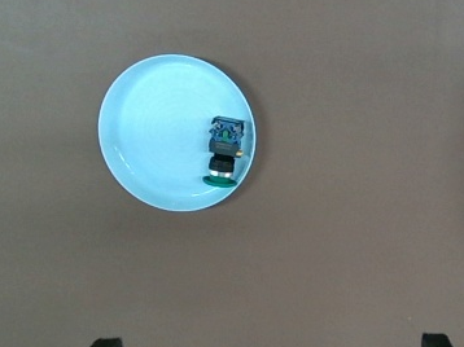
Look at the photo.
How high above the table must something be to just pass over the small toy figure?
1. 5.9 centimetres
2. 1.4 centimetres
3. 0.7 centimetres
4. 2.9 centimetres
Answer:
4.
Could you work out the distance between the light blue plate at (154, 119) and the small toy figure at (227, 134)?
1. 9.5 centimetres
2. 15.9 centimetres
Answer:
1.
